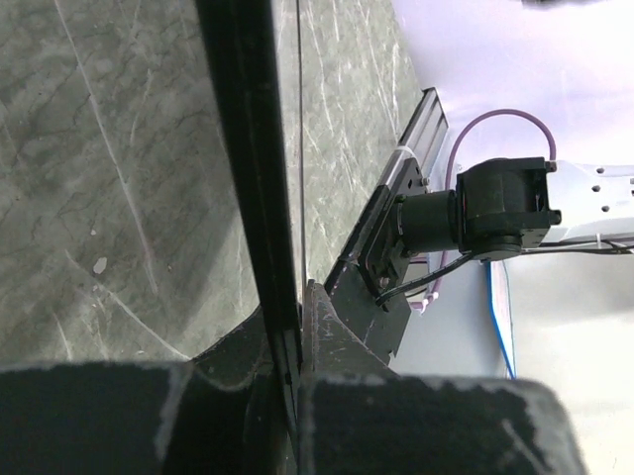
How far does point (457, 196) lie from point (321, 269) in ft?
0.529

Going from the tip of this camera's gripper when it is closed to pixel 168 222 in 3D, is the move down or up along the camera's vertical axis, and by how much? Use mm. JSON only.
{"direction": "up", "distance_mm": 27}

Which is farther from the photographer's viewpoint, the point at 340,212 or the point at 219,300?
the point at 340,212

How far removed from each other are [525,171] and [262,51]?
38.1 cm

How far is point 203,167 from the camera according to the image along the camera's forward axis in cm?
25.6

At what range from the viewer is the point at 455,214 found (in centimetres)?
41.0

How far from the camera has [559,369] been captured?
1.124 metres

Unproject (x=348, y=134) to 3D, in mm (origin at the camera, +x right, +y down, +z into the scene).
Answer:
(30, -99, 410)

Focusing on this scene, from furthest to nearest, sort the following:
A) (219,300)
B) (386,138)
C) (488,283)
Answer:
(488,283), (386,138), (219,300)

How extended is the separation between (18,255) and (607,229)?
414 millimetres

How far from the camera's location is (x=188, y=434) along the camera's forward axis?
0.120 ft

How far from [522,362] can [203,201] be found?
116.1 cm

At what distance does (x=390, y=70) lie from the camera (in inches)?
20.40

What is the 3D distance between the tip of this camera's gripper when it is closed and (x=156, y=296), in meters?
0.105

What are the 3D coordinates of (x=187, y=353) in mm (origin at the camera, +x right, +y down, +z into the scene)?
(-70, 63, 231)

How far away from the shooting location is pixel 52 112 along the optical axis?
18.8cm

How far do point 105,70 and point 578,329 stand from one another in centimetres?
114.5

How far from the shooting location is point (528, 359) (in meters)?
1.143

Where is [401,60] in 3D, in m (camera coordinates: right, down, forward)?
(0.111, -0.231, 0.557)

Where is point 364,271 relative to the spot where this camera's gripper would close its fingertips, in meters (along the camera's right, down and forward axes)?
(0.048, 0.013, 0.240)

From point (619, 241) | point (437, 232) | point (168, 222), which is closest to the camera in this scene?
point (168, 222)

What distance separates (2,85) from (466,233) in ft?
1.147

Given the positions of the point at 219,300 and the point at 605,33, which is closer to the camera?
the point at 219,300

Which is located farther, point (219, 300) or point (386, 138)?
point (386, 138)

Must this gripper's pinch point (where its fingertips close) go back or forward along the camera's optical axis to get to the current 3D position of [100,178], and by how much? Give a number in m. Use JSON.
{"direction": "forward", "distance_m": 0.053}

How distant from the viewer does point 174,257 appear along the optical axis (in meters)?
0.232

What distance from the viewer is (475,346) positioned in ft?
2.238
